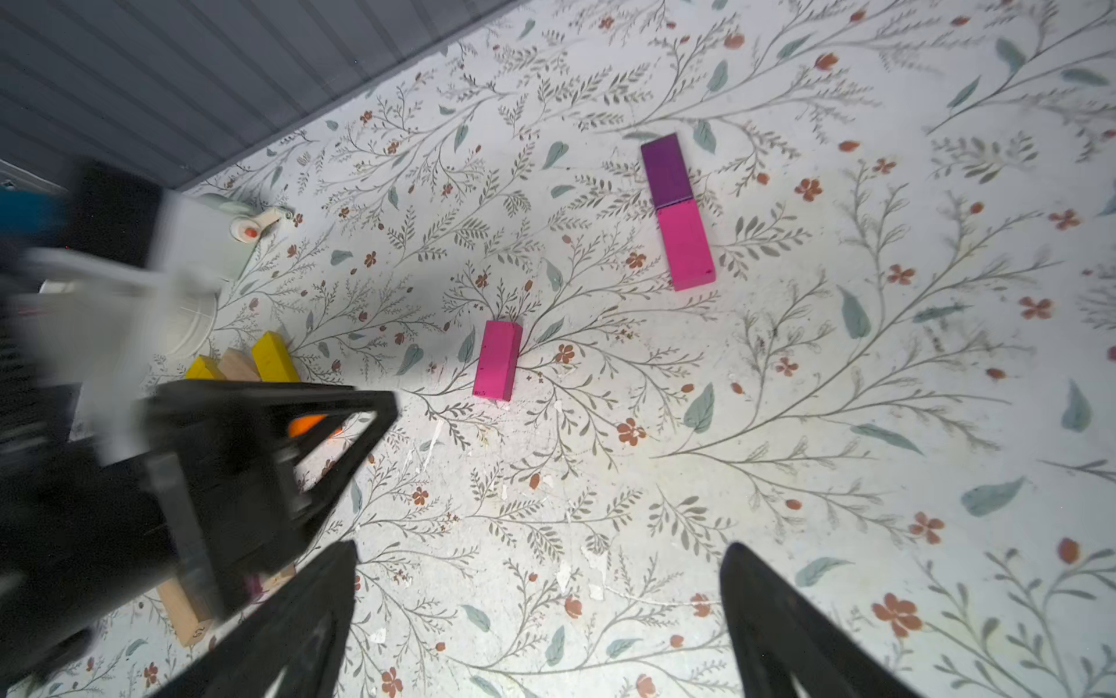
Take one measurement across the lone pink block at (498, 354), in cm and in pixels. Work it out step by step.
True size ≈ 6.2 cm
Edge pixels: (490, 400), (505, 321)
Size in pixels = √((505 − 490)² + (400 − 321)²) = 80 px
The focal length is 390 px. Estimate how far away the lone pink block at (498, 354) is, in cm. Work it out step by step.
Distance from the camera = focal length × true size ÷ size in pixels = 390 × 6.2 ÷ 80 = 30.2 cm
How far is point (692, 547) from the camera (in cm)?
25.2
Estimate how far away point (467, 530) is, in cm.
30.6
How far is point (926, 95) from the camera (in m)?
0.274
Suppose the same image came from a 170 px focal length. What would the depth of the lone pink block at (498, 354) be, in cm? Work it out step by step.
Distance from the camera = focal length × true size ÷ size in pixels = 170 × 6.2 ÷ 80 = 13.2 cm
